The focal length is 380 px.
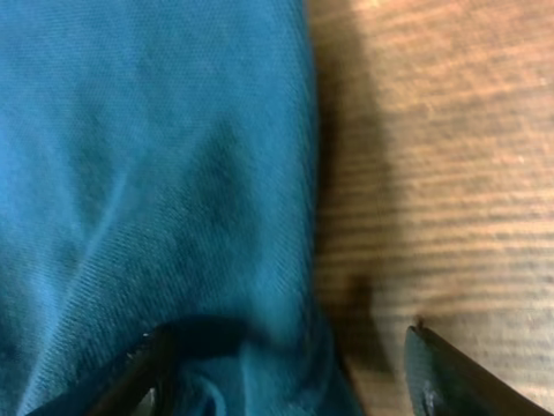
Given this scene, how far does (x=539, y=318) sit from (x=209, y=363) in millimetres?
82

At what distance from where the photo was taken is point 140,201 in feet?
0.332

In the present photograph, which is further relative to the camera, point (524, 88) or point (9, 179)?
point (9, 179)

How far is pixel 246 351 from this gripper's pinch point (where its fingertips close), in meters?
0.014

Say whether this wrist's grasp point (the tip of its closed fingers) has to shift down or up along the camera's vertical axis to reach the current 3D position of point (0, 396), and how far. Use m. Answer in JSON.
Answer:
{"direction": "down", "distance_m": 0.029}

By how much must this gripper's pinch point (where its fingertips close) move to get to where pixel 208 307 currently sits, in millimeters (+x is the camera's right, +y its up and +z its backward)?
(-23, 9, -2)

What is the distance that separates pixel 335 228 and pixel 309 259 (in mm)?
11

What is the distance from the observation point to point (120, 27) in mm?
106

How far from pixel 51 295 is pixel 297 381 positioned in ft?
0.291

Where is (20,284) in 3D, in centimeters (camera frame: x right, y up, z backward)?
(-8.8, -2.7, -13.4)

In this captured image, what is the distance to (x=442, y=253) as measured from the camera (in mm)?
88

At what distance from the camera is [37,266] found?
13.1 centimetres

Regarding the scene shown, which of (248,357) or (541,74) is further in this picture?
(248,357)

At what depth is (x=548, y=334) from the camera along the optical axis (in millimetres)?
82

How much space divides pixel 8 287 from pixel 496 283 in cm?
15.3

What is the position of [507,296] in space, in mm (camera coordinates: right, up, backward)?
(54, -21, -84)

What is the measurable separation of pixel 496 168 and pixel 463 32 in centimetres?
3.0

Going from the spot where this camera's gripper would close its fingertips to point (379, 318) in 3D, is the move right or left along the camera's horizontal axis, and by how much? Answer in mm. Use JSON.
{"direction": "right", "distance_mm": 22}

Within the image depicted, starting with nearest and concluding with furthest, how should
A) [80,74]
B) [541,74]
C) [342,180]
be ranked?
[541,74], [342,180], [80,74]

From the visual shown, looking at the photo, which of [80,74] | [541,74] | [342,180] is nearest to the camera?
[541,74]

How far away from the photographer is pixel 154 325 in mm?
93

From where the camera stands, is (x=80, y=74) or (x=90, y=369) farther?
(x=80, y=74)

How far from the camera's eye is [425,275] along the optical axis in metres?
0.090

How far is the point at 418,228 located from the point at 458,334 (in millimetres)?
29

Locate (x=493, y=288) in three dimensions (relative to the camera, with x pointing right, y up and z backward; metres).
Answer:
(0.051, -0.019, -0.085)

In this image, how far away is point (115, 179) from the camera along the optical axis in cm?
11.5

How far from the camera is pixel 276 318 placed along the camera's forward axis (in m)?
0.093
